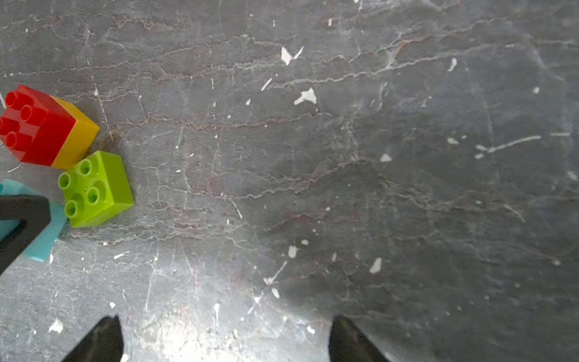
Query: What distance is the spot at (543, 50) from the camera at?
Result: 14.6 cm.
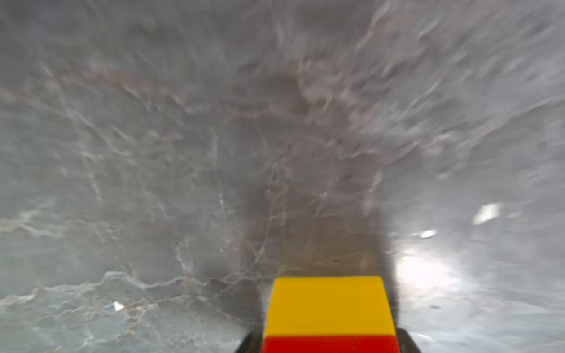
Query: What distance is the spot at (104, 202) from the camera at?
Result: 8.6 cm.
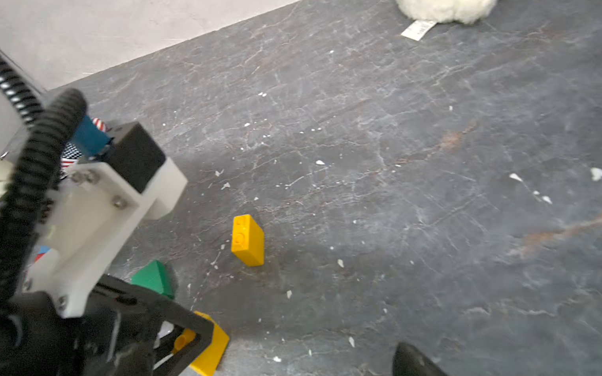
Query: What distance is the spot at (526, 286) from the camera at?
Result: 19.6 cm.
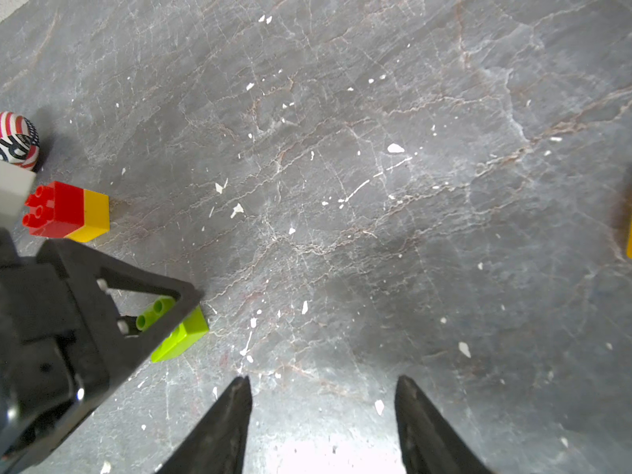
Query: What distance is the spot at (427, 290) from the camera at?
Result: 13.5 cm.
